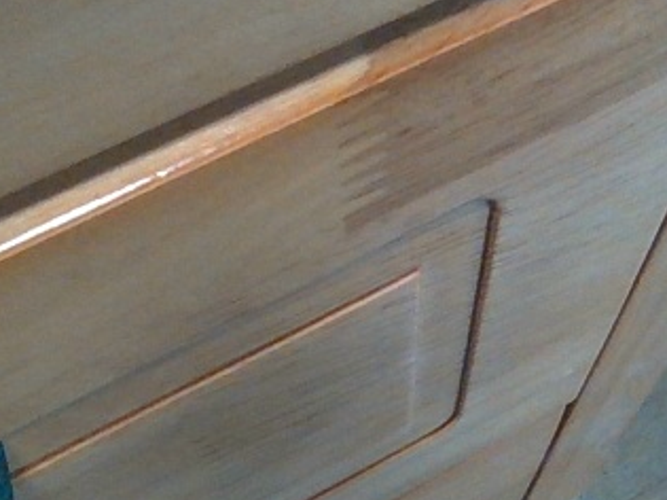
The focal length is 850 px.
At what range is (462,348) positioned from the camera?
147 mm

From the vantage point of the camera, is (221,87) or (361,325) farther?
(361,325)

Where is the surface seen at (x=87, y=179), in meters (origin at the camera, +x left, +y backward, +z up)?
(0.022, -0.075, 0.006)

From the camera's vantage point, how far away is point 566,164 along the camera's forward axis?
11.5 centimetres

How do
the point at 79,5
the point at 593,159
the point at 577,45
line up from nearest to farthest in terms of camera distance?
the point at 79,5, the point at 577,45, the point at 593,159

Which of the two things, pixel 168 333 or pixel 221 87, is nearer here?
pixel 221 87

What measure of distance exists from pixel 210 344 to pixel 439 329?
4.5cm

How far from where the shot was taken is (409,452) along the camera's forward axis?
0.18 meters

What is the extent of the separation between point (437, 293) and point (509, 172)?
0.02 meters

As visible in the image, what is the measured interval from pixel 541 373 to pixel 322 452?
0.178 feet

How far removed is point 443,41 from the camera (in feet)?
0.28

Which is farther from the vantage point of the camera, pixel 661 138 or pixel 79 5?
pixel 661 138

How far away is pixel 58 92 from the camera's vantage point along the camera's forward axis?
0.07 metres

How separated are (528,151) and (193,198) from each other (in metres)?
0.05

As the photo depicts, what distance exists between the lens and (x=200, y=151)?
0.256 feet

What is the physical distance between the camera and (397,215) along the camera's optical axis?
10.3 cm

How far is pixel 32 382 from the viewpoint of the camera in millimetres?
90

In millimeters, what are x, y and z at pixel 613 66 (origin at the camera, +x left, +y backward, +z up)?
(-33, -103, 22)

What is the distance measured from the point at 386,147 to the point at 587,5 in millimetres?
26

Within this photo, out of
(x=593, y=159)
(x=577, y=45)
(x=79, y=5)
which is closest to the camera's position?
(x=79, y=5)

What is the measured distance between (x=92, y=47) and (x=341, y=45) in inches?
0.96

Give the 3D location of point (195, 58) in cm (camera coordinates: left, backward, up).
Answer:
(1.2, -7.0, 1.6)

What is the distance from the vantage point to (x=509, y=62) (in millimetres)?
92
